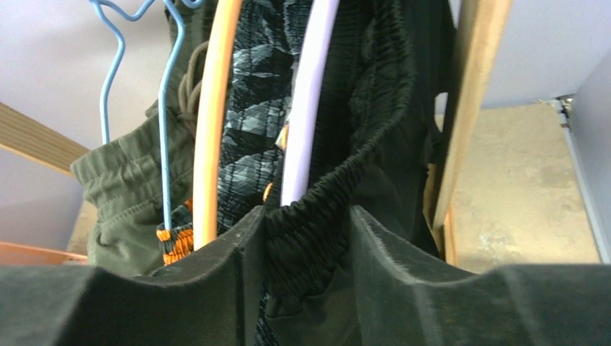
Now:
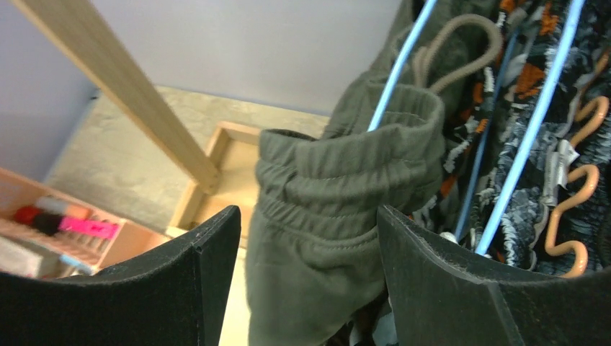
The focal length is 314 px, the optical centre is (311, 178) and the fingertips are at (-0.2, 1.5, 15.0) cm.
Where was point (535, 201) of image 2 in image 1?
[268, 161]
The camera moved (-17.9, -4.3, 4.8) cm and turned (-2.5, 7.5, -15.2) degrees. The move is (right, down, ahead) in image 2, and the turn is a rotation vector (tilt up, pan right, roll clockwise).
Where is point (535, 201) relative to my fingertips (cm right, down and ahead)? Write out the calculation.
Same point in image 1: (268, 161)
Lens distortion: small
With the camera's turn undone = (268, 161) rotated by (2.5, -7.5, 15.2) degrees = (233, 130)
Disparity in x = 233 − 535 = -302 px
Pixels from centre = 233 − 311 = -78 px
Depth = (focal length × move right − pixels from centre × move ahead) / disparity = (314 × (-17.9) − (-78) × 4.8) / (-302) = (-5620.6 − (-374.4)) / (-302) = -5246.2 / (-302) = 17.4 cm
Right of the camera ≈ 12.6 cm
Down from the camera ≈ 1.3 cm
Offset = (right, down, depth) − fingertips = (12.6, 1.3, 17.4) − (-0.2, 1.5, 15.0) = (12.8, -0.2, 2.4) cm
Is that point where the fingertips would close? no
